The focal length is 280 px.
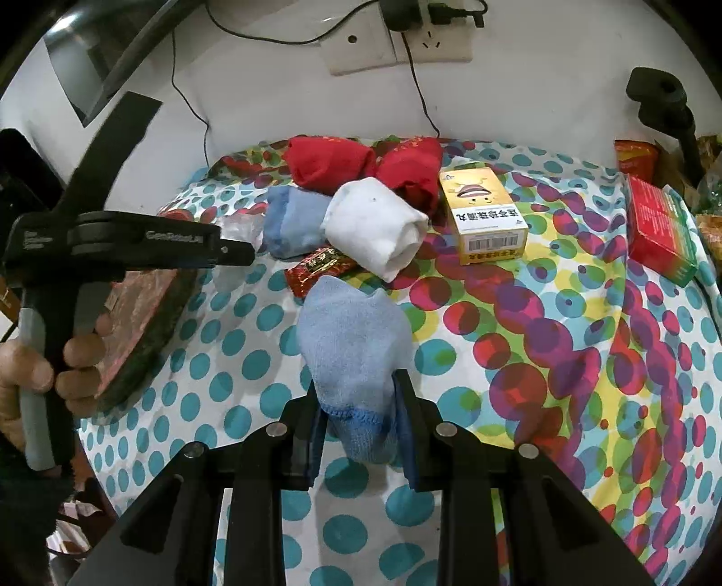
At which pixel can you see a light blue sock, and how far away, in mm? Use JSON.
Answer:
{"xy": [352, 343], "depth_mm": 105}

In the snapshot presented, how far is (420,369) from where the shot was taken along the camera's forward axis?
15.5cm

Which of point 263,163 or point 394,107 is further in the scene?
point 263,163

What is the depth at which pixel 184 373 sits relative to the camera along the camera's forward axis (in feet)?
0.656

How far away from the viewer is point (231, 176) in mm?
412

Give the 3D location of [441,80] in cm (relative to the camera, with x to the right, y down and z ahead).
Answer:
(9.2, -25.5, 22.7)

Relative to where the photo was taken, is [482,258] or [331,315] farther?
[482,258]

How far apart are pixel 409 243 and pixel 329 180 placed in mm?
97

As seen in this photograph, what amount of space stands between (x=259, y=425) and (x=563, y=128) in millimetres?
421

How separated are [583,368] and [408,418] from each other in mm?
109

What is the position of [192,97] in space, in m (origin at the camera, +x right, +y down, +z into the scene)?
(-0.283, -0.352, 0.304)

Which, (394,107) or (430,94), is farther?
(394,107)

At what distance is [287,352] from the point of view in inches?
7.34

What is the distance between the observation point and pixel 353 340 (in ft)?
0.346

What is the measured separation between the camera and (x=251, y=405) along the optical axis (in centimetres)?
17.0

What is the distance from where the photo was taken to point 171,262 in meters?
0.113

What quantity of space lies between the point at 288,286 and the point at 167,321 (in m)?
0.133

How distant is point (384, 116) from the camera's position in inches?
11.51
